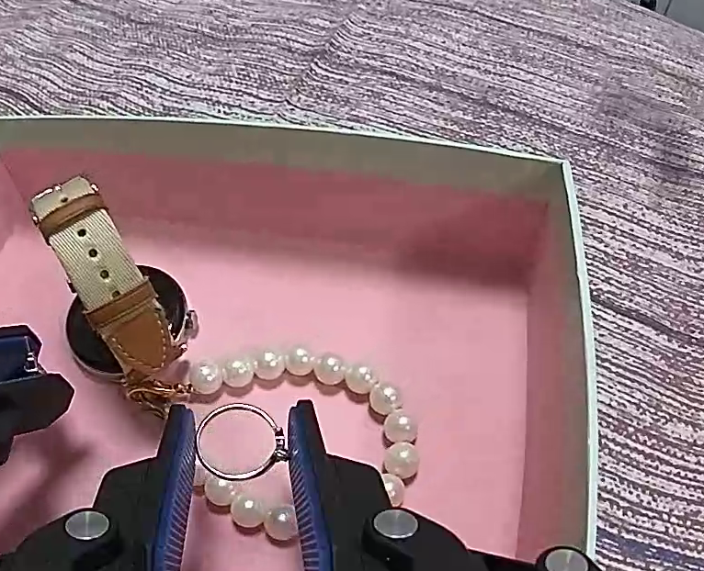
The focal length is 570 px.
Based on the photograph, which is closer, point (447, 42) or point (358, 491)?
point (358, 491)

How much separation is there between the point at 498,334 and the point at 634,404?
5.1 cm

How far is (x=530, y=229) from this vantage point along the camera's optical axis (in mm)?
169

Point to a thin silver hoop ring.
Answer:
(240, 440)

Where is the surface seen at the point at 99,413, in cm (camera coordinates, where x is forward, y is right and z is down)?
(15.3, -7.4, 3.9)

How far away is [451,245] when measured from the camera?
181 mm

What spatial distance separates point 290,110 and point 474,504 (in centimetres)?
17.2

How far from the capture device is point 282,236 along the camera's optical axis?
187 millimetres

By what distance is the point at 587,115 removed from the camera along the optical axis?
0.784 ft

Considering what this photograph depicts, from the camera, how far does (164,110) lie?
0.777 ft

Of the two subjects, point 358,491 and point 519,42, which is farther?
point 519,42

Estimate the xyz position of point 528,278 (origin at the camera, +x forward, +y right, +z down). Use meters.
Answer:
(0.178, 0.058, -0.002)

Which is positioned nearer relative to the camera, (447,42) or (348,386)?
(348,386)

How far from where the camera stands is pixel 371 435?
153 millimetres

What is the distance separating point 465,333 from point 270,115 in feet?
0.415

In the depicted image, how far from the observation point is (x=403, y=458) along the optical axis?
0.467 ft

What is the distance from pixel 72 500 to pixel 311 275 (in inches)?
4.05

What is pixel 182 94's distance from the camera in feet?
0.798

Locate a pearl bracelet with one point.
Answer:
[320,373]
